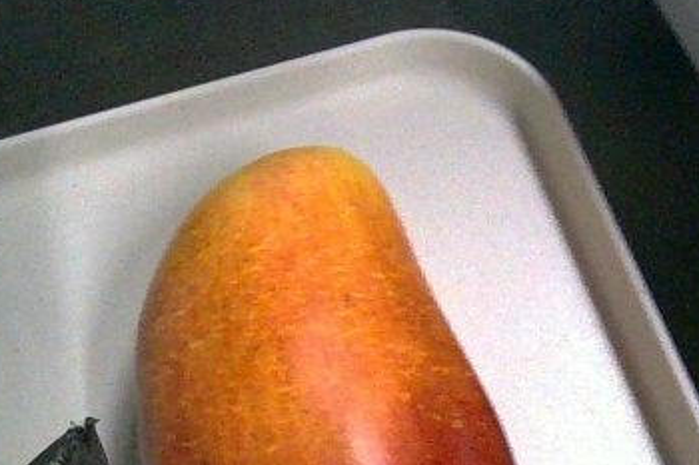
### L/R offset to the dark red mango from the tips?
Left by 12 millimeters.

### Give the along-axis distance from the fingertip plane to the dark red mango.
10 millimeters.

